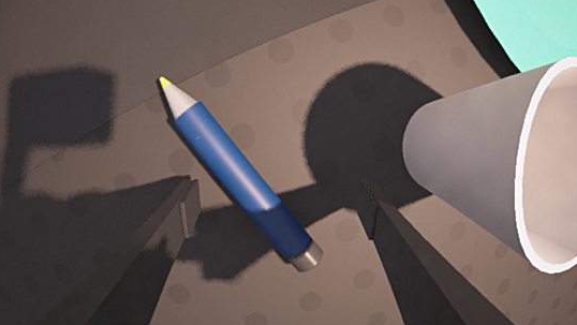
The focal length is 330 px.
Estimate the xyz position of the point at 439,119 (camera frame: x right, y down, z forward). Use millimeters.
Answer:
(65, -18, 130)

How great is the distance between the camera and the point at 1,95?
136mm

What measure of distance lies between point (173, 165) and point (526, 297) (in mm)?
274

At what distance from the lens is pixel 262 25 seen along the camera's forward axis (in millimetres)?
151

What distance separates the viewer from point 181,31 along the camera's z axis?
5.78 inches

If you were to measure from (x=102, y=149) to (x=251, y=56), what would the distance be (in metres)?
0.091

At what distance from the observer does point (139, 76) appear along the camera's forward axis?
14.7 centimetres

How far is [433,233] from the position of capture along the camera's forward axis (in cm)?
17.7

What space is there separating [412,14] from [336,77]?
0.198 ft

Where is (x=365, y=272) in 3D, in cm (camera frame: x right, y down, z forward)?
(4.4, 6.3, 17.5)

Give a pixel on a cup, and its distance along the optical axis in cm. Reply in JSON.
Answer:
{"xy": [558, 161], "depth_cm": 11.3}

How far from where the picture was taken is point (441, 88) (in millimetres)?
167

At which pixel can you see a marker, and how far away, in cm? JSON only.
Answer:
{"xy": [241, 179], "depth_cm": 14.3}

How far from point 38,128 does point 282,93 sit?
137 mm

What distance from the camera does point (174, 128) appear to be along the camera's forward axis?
0.153 meters

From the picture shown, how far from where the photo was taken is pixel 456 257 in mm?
182
